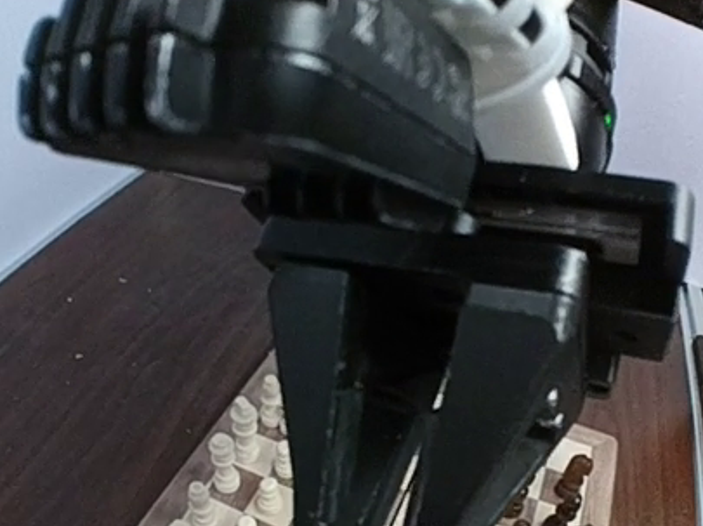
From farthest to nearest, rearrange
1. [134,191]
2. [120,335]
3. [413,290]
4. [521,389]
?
[134,191]
[120,335]
[413,290]
[521,389]

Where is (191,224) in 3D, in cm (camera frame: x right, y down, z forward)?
(-18.5, -4.6, 66.5)

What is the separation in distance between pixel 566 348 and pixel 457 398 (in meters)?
0.022

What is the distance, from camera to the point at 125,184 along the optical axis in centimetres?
73.7

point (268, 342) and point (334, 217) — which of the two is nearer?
point (334, 217)

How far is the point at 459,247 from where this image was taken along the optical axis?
0.108m

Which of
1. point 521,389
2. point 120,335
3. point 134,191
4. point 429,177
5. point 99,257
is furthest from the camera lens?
point 134,191

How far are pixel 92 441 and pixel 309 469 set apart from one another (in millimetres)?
357

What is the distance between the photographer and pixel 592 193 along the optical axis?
0.330ft

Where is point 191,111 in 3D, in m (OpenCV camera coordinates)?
(-0.012, -0.012, 0.044)

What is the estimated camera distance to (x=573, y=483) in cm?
35.7

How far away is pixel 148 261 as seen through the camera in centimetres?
60.0

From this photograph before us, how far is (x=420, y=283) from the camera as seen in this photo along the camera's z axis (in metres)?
0.114

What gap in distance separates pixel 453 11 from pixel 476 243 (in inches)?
1.98

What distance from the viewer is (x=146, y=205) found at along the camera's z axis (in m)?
0.696

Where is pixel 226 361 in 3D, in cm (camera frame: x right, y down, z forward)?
(-10.7, 8.4, 48.7)

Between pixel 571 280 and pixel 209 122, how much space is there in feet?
0.241

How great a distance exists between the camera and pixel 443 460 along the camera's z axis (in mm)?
101

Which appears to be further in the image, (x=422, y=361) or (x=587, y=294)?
(x=422, y=361)

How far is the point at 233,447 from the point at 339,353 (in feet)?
0.820

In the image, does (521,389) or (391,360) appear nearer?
(521,389)

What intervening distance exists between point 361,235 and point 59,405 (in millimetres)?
411

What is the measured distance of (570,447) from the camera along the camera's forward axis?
40.5 centimetres
